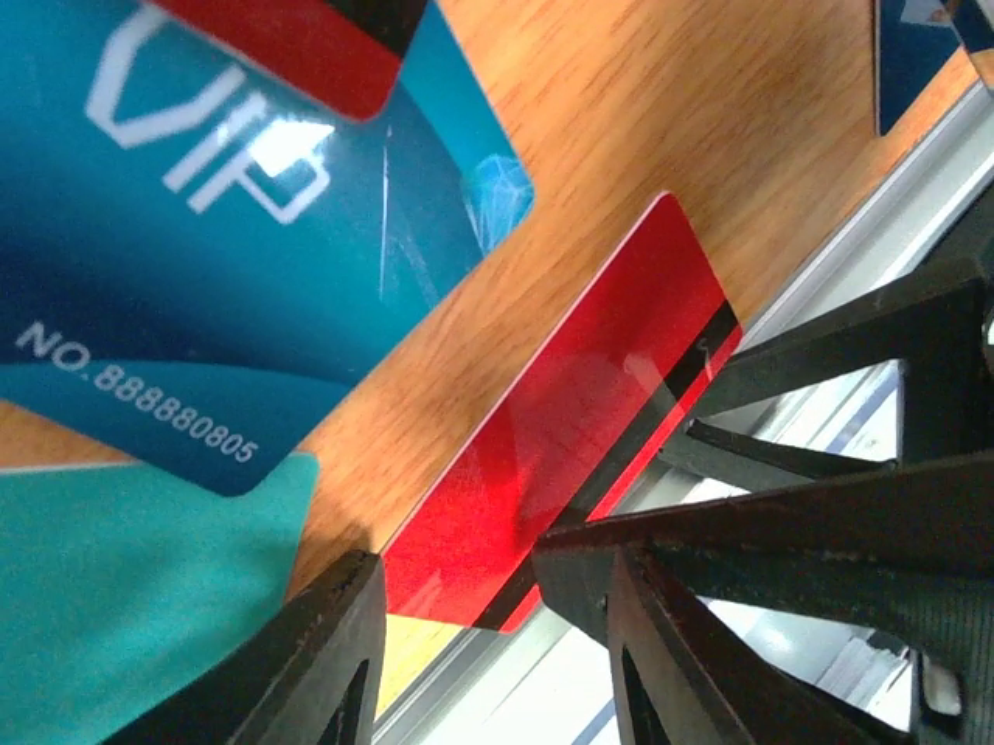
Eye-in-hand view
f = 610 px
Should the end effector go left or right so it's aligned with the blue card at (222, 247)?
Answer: My answer: left.
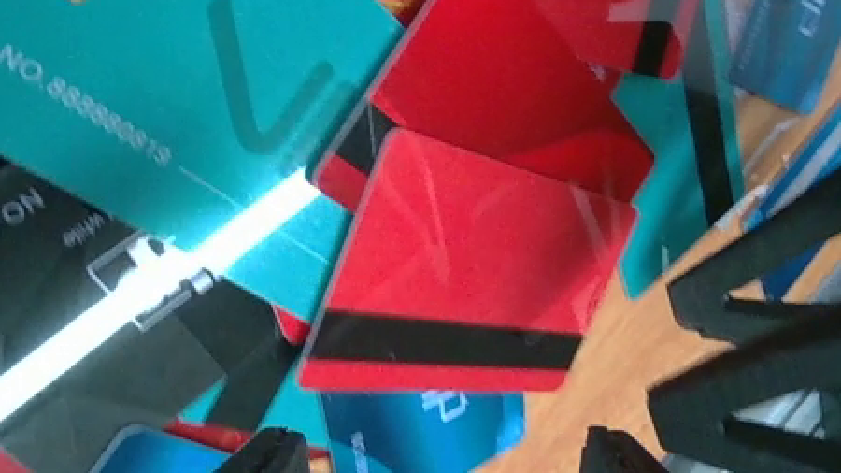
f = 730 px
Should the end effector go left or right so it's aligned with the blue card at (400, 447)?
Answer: My answer: left.
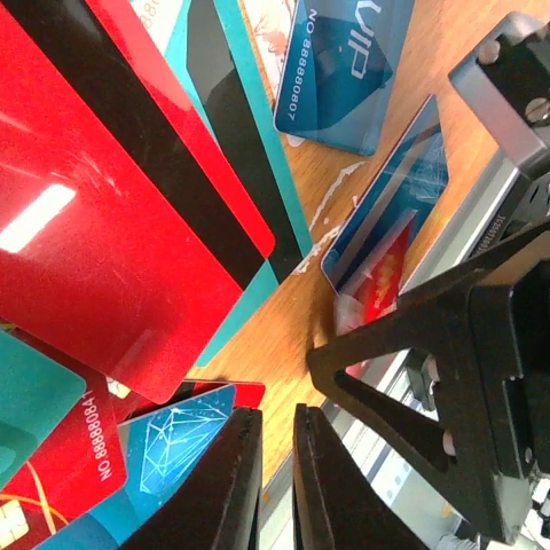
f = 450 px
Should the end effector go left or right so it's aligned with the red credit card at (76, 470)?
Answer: My answer: left.
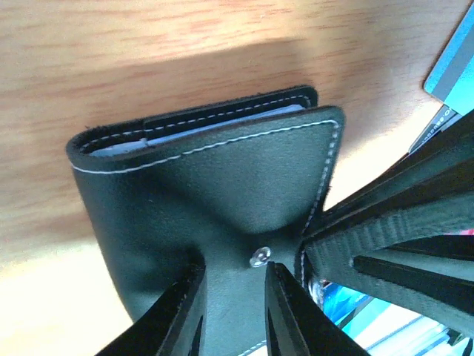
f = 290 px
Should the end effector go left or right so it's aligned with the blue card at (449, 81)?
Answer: My answer: right.
